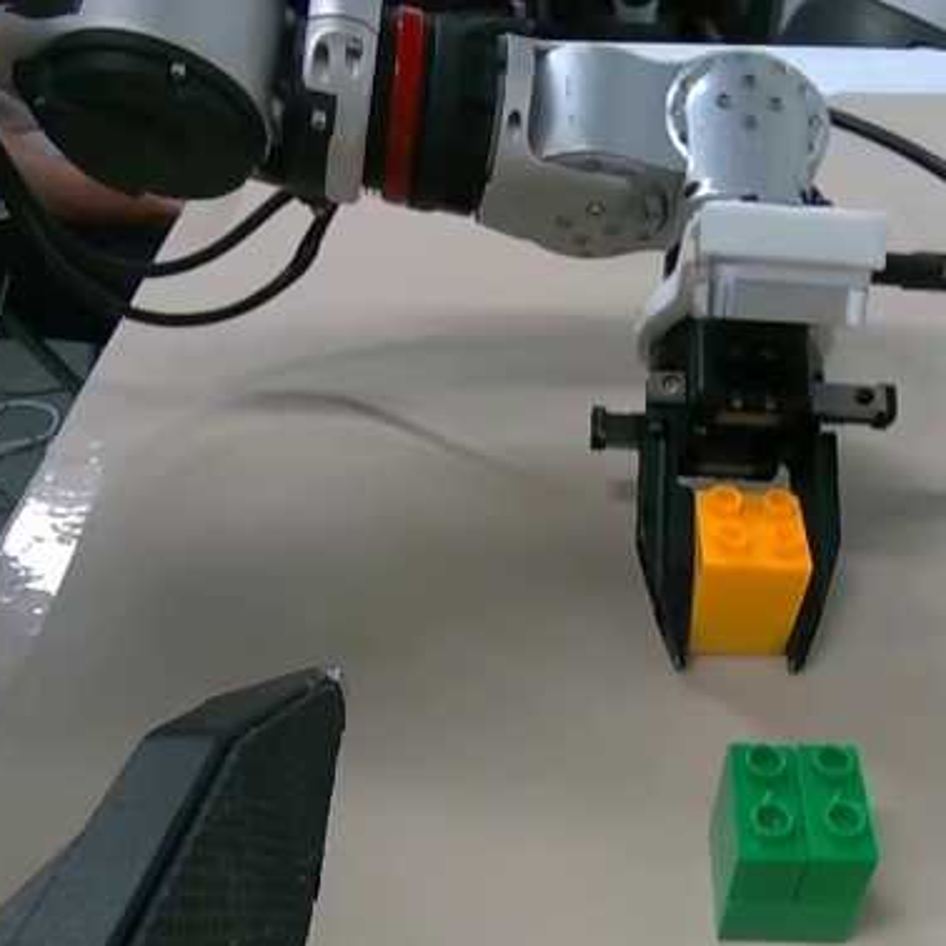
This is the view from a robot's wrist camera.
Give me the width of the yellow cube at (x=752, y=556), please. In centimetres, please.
3.1 cm
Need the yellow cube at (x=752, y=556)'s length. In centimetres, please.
4.6 cm
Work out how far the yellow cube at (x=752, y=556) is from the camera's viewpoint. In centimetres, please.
26.9 cm
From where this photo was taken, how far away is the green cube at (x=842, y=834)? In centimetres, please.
20.3 cm
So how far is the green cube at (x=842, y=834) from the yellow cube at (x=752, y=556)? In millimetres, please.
89 mm
